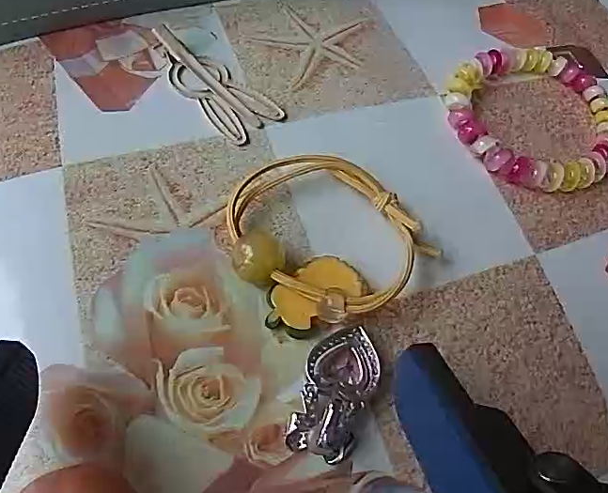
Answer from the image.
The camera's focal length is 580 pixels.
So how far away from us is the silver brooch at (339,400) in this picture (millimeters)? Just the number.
131
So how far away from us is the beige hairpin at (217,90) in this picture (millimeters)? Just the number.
182
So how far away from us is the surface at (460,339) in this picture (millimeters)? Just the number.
147
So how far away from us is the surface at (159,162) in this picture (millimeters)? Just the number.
166
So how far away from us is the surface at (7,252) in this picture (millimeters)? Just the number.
145
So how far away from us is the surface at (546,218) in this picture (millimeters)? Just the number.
171
